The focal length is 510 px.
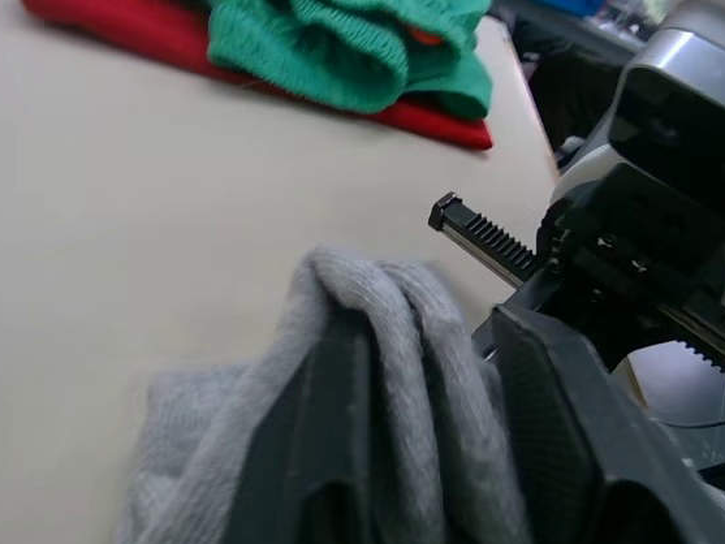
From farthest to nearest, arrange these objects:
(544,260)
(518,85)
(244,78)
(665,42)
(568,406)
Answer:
(518,85) → (244,78) → (544,260) → (665,42) → (568,406)

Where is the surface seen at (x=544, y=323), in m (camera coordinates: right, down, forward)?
(0.029, 0.008, 0.081)

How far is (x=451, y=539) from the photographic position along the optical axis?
71 mm

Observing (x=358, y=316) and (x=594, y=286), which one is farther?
(x=594, y=286)

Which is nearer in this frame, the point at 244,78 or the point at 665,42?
the point at 665,42

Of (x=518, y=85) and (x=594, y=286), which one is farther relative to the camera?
(x=518, y=85)

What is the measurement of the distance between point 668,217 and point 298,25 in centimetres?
20.2

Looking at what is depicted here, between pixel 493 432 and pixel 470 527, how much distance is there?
13 mm

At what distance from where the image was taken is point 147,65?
0.735 feet

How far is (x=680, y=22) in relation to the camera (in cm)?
9.8

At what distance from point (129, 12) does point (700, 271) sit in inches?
9.41

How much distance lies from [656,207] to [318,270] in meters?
0.082

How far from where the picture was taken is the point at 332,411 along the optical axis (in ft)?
0.207

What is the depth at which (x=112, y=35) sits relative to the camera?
22.4cm

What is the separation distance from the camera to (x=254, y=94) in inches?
9.31

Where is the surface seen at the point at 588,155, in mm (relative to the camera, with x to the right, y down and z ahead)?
(60, -31, 134)

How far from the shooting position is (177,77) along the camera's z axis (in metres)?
0.225

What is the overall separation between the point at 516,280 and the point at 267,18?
0.183m

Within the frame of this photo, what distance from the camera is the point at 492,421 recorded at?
0.074m

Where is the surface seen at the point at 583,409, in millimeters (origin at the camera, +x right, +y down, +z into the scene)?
(27, 17, 62)

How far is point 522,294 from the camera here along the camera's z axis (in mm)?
130

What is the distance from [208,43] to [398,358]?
0.207 metres

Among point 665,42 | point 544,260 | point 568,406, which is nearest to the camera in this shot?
point 568,406
